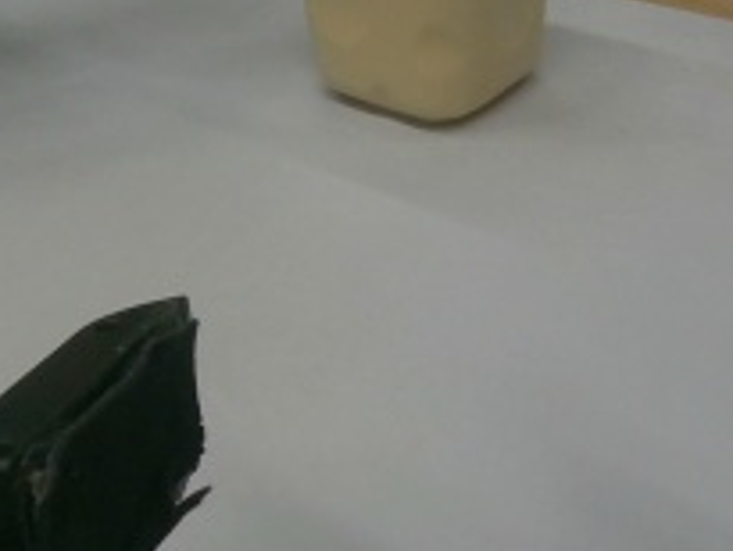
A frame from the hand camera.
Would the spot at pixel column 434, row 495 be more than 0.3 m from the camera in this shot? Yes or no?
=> No
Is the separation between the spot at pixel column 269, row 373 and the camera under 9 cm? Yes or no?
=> No
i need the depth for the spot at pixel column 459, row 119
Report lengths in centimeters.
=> 32.7 cm
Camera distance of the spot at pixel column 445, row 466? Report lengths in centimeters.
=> 18.9 cm
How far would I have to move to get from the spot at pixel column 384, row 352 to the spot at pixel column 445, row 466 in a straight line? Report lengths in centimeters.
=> 4.4 cm
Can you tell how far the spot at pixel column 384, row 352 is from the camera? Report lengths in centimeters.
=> 22.2 cm
